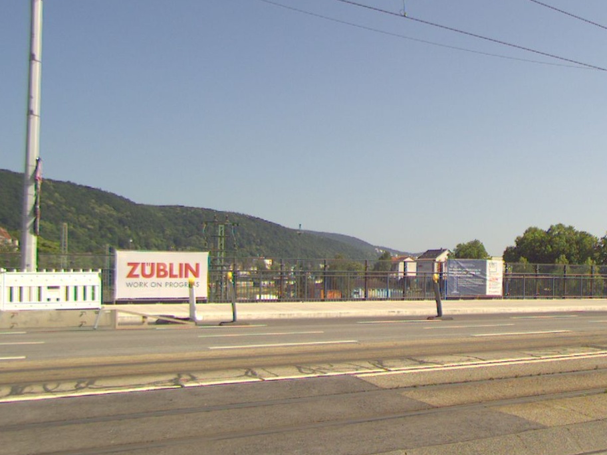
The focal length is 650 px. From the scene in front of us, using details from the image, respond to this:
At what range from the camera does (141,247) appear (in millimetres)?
26582

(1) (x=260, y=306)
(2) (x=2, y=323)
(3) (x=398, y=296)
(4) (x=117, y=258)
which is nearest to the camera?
(2) (x=2, y=323)

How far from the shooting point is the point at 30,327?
17173 millimetres

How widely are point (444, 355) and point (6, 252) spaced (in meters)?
20.7

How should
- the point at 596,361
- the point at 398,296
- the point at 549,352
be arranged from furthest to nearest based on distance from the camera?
the point at 398,296
the point at 549,352
the point at 596,361

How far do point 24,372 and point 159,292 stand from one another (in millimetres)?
18972

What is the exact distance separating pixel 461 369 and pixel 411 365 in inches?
23.7

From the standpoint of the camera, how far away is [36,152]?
2143 centimetres

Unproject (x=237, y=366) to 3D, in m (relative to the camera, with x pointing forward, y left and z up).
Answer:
(8.07, 0.77, -1.62)

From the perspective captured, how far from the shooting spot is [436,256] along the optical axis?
31335mm

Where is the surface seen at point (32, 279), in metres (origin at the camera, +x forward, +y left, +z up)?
(17.77, 6.63, -1.28)

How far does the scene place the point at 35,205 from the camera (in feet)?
70.6

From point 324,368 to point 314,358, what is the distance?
1.20 metres

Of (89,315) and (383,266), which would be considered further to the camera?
(383,266)

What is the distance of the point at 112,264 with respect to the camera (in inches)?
1032

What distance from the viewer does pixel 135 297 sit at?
87.2 feet

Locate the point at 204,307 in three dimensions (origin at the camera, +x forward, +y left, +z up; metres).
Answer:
(22.67, 3.21, -2.60)

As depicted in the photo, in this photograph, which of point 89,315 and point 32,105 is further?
point 32,105

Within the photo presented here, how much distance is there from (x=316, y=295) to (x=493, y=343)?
62.6 ft

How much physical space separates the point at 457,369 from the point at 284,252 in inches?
841

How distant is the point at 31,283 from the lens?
17.8 meters

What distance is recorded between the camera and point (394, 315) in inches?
819
